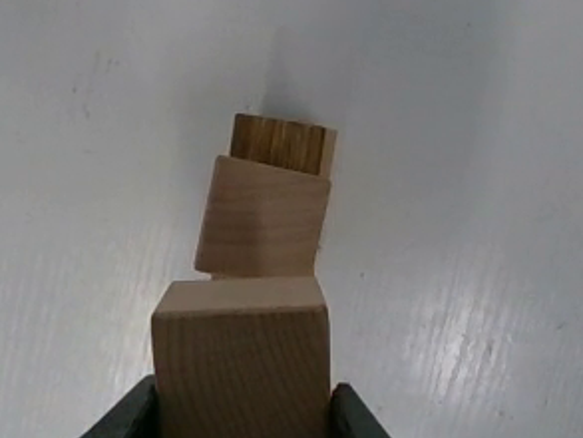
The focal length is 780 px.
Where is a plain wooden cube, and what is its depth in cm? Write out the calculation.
Pixel: (239, 345)
Edge pixels: (158, 380), (329, 372)
Size in pixels = sqrt((329 - 158)^2 + (380 - 372)^2) = 171 px
Actual size: about 2.9 cm
Distance = focal length * actual size / size in pixels = 780 * 2.9 / 171 = 13.2 cm
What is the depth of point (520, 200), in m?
0.329
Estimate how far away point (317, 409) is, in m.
0.134
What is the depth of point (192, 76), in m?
0.319
